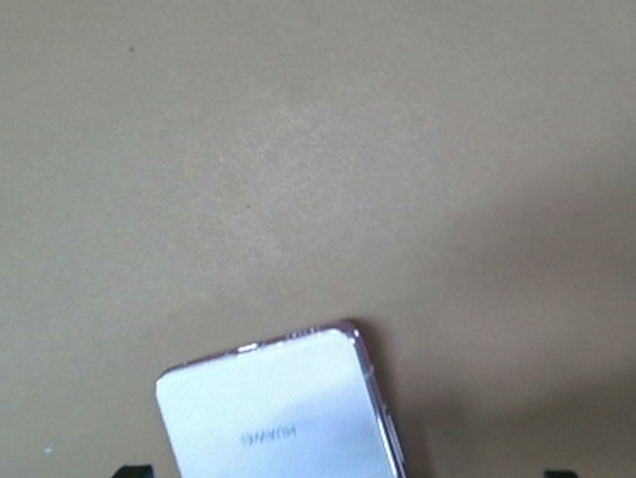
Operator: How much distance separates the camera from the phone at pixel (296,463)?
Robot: Along the camera's viewing axis, the phone at pixel (296,463) is 21.8 centimeters out.
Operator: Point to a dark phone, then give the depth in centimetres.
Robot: I don't see the dark phone anywhere in the frame.
